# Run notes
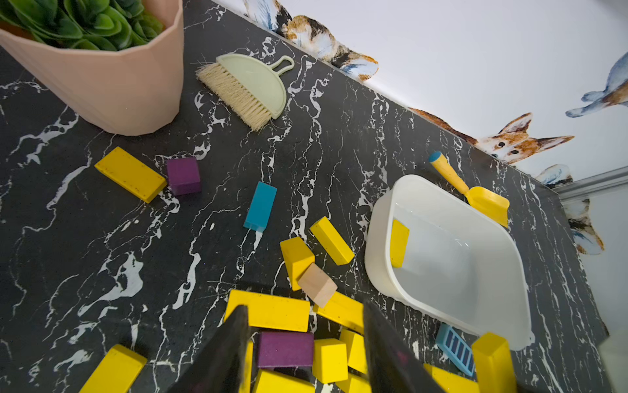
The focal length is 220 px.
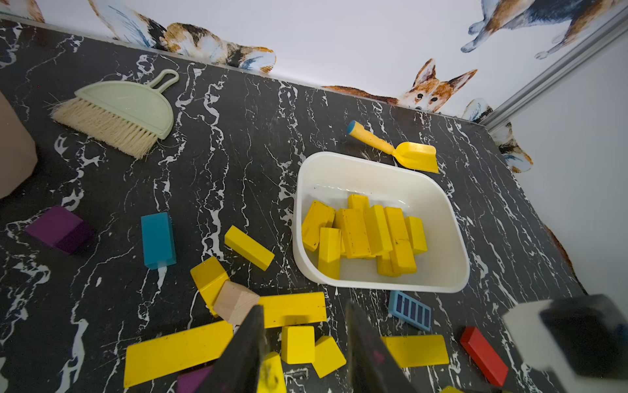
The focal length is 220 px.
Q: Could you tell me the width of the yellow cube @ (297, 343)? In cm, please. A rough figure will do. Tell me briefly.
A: Looks like 3 cm.
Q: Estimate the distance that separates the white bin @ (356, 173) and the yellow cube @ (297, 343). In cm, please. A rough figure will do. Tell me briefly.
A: I'd say 22 cm.
